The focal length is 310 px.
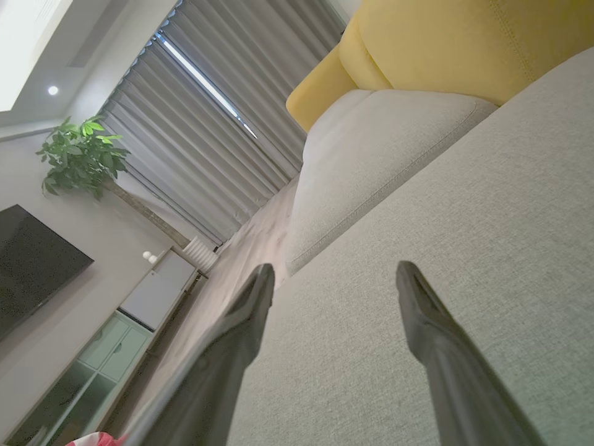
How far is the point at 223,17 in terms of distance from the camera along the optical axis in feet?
10.99

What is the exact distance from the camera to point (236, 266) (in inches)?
107.55

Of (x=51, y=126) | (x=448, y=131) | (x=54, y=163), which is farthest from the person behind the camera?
(x=51, y=126)

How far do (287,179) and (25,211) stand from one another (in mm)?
2477

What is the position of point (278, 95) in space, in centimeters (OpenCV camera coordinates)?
(-19.4, -143.0, 357.7)

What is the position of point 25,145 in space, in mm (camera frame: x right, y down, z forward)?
(-2615, -738, 3187)

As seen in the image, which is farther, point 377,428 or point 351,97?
point 351,97

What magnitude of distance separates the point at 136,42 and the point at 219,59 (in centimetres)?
86.8

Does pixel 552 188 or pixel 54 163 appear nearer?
pixel 552 188

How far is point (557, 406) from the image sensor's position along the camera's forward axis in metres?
0.12

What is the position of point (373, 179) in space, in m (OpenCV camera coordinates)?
(0.157, -0.090, 0.621)

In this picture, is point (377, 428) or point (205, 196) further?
point (205, 196)

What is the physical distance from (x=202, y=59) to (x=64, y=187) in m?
1.91

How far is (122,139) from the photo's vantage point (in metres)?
3.92

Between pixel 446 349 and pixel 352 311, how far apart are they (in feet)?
0.73

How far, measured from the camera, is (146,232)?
3605 mm

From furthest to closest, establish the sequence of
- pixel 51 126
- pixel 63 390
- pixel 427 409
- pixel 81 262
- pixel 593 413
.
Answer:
pixel 51 126 → pixel 81 262 → pixel 63 390 → pixel 427 409 → pixel 593 413

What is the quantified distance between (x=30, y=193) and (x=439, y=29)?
3.47 metres

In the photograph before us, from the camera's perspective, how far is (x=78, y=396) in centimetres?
189.5

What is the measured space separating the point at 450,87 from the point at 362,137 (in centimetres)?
25.1

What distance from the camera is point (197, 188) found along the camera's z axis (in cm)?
408.3

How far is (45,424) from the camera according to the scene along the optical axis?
1774 millimetres

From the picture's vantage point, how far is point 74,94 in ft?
12.07
